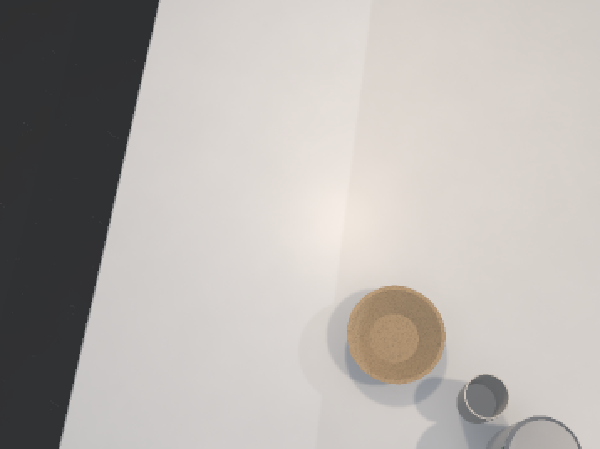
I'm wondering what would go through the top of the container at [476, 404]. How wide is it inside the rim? Roughly 4.3 cm.
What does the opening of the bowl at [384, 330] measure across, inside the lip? Roughly 9.8 cm.
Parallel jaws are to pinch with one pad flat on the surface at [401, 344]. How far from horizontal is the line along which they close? Roughly 90°.
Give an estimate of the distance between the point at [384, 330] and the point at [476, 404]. Roughly 12.5 cm.
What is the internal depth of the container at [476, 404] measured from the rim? Roughly 5.7 cm.
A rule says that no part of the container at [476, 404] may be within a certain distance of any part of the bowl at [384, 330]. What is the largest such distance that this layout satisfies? Roughly 3.6 cm.
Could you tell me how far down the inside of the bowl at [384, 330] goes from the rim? Roughly 2.2 cm.
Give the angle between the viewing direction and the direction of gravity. Roughly 18°.
